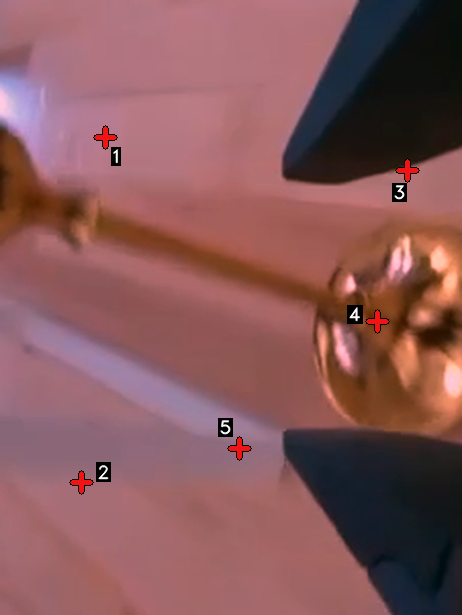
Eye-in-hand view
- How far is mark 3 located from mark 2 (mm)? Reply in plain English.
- The segment joining mark 3 and mark 2 has a length of 216mm.
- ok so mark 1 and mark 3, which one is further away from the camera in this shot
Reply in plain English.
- When mark 1 and mark 3 are compared by camera distance, the farther is mark 1.
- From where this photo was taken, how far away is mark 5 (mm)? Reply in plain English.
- The estimated depth of mark 5 from the camera is 212mm.
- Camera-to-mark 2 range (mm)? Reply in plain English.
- Mark 2 lies at roughly 327mm from the camera.
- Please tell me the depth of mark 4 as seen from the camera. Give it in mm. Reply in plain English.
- Seen from the camera, mark 4 lies at a depth of 199mm.
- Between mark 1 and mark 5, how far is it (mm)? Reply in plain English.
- Between mark 5 and mark 1, the distance is 229mm.
